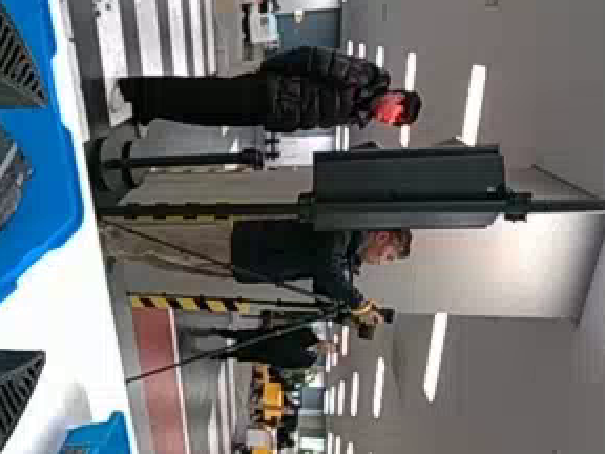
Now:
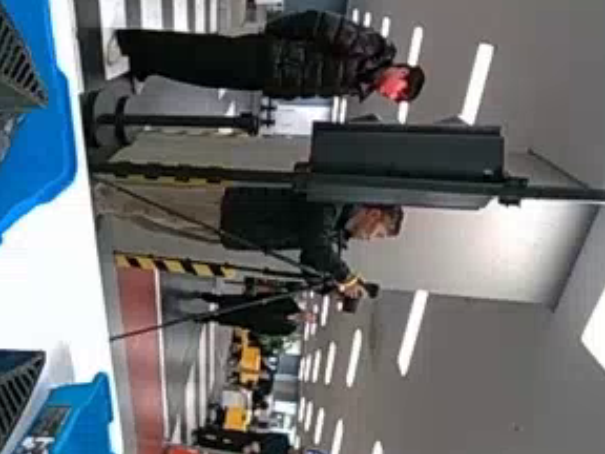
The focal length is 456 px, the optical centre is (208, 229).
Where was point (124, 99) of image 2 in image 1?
[130, 144]
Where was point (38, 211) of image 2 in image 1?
[50, 256]
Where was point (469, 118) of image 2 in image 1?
[469, 138]
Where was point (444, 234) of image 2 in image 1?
[456, 254]
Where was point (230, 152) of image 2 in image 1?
[235, 187]
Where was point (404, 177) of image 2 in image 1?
[408, 200]
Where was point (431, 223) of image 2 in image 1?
[442, 244]
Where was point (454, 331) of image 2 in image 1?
[479, 352]
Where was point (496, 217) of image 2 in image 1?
[506, 233]
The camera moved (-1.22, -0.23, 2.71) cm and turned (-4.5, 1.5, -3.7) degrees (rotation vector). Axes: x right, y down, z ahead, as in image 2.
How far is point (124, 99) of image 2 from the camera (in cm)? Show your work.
Match in image 1: (130, 144)
Lens distortion: small
With the camera's turn undone = (130, 144) rotated by (4.5, -1.5, 3.7) degrees = (123, 100)
Disparity in x = 123 - 124 = -1 px, too small to triangulate
Estimated depth ≈ 304.5 cm
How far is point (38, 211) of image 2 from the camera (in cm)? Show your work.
Match in image 1: (50, 256)
Lens distortion: small
With the camera's turn undone = (50, 256) rotated by (4.5, -1.5, 3.7) degrees = (36, 210)
Disparity in x = 36 - 38 = -2 px, too small to triangulate
Estimated depth ≈ 60.8 cm
